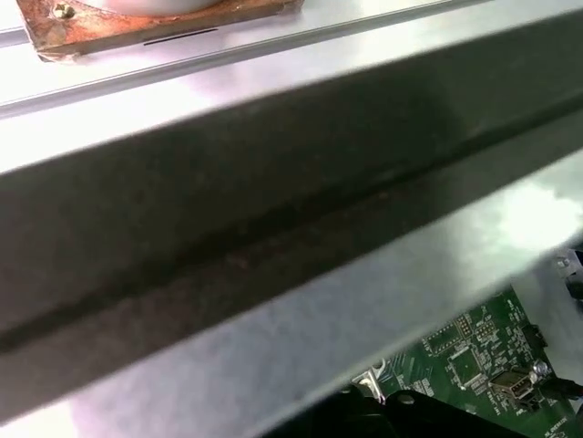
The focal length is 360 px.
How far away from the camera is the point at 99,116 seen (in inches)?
7.41

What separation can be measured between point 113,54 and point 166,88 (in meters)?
0.03

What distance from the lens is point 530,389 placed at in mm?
179

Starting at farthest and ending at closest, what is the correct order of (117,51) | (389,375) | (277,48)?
(277,48), (117,51), (389,375)

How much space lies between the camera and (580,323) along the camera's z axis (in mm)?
230

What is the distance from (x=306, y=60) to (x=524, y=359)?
0.708 feet

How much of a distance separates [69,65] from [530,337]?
0.29m

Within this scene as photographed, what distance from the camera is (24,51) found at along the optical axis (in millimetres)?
186

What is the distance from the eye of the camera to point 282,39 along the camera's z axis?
0.23 meters

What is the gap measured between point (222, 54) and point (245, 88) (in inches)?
0.98

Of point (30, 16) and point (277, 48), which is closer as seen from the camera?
point (30, 16)

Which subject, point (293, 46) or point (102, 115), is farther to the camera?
point (293, 46)

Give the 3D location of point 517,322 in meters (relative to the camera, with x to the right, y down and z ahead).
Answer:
(0.129, 0.056, 0.202)

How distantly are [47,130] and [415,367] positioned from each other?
0.723ft

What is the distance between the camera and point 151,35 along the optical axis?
0.20 meters

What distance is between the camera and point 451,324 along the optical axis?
19.1 centimetres

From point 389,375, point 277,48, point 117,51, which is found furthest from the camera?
point 277,48

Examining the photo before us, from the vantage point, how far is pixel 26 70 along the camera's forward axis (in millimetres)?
184

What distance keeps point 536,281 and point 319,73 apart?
0.628 ft

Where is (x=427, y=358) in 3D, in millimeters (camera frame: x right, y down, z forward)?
(70, 69, 183)

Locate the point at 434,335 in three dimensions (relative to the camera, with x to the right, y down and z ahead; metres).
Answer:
(0.075, 0.058, 0.187)

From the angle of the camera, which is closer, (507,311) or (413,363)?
(413,363)

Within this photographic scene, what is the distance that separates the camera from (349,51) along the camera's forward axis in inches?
9.28
